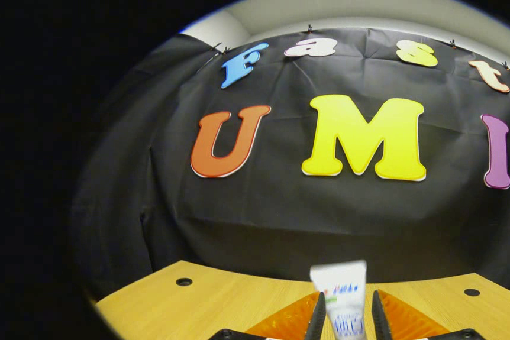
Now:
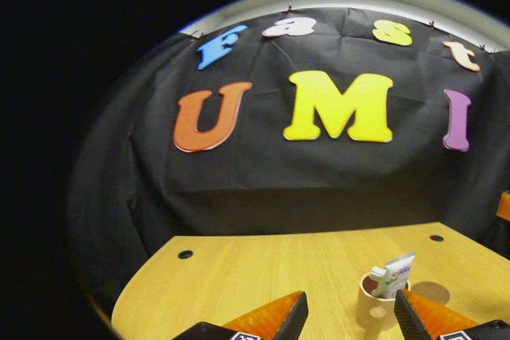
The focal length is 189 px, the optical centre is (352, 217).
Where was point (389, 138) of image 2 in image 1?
[422, 175]
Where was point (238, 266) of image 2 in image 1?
[232, 311]
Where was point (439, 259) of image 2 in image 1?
[472, 324]
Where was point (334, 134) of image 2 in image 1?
[359, 170]
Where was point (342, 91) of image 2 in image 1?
[368, 119]
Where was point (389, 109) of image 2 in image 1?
[421, 140]
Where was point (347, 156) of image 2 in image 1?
[373, 198]
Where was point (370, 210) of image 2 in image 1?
[398, 261]
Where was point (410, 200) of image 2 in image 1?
[445, 249]
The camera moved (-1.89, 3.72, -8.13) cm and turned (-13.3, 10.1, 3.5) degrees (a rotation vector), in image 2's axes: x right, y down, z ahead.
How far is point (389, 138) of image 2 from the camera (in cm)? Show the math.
In image 1: (422, 175)
Lens distortion: too large to triangulate
Depth by eye ≈ 53.1 cm
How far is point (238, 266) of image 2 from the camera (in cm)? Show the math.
In image 1: (232, 311)
Lens distortion: too large to triangulate
Depth by eye ≈ 34.7 cm
